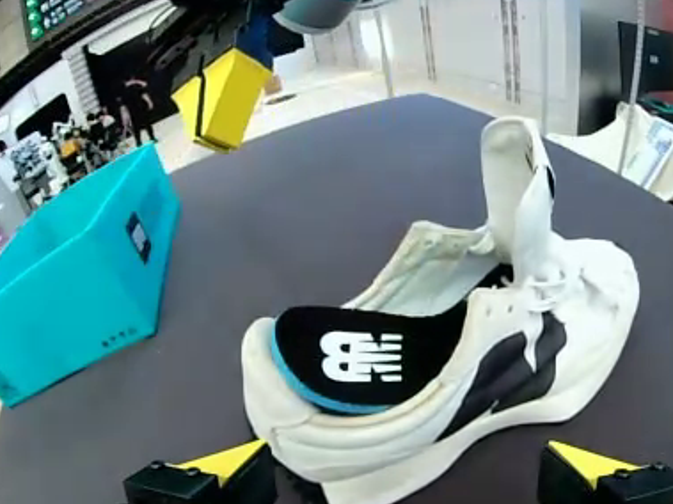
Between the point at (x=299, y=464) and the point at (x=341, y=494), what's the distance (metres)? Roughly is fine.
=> about 0.04 m
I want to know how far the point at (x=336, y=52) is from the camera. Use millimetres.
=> about 6225 mm
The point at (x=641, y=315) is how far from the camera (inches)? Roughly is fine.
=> about 9 in
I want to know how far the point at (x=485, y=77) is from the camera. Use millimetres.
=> about 3598 mm
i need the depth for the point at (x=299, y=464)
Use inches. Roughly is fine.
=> about 6 in
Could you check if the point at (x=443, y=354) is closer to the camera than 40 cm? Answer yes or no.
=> yes
